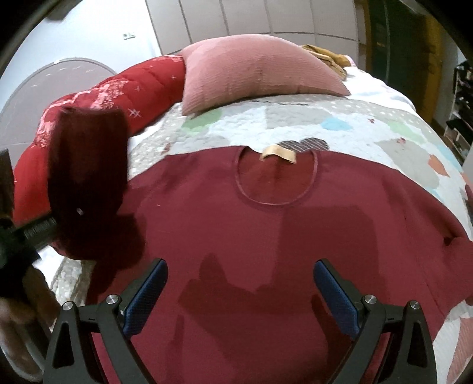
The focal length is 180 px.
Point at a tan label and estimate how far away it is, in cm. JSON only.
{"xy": [278, 154], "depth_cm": 20.6}
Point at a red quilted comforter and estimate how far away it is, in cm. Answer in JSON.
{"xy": [142, 89], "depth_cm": 36.1}
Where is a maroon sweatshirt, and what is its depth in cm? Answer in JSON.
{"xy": [266, 236], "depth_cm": 15.5}
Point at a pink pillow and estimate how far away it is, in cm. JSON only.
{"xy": [260, 65], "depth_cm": 28.9}
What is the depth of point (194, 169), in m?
0.227
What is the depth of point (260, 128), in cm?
28.0
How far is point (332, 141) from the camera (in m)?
0.228
